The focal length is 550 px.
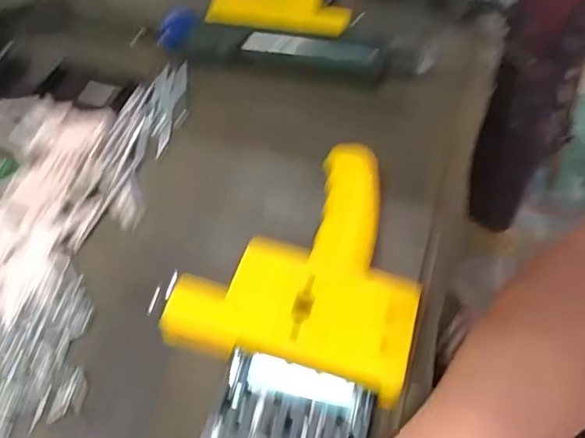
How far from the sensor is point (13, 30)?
510mm

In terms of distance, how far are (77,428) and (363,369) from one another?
0.150 m

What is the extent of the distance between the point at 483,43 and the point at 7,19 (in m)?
0.461

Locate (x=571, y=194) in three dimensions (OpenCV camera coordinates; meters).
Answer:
(0.738, -0.065, 1.460)

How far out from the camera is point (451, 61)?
18.92 inches

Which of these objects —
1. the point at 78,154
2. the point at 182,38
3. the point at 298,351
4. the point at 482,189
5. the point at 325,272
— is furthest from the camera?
the point at 482,189

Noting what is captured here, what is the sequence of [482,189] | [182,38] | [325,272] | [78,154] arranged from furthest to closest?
[482,189]
[182,38]
[78,154]
[325,272]

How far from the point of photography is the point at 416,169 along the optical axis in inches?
17.10

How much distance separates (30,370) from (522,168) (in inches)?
52.08

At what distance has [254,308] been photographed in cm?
28.8

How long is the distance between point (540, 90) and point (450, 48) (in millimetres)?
820

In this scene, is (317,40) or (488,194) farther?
(488,194)

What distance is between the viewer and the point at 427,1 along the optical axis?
58.9 centimetres

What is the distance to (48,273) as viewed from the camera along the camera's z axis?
342 mm

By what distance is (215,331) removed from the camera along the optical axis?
282 millimetres

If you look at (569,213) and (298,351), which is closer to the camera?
(298,351)

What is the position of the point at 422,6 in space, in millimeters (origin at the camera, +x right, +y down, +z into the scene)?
(138, -226, 588)

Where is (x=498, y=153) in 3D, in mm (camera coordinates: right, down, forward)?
(503, -159, 1346)

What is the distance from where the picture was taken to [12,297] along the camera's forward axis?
330 mm

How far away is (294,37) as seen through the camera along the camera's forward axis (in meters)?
0.472

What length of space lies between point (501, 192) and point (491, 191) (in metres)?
0.034

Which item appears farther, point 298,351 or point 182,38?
point 182,38

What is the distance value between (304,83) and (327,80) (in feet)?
0.067
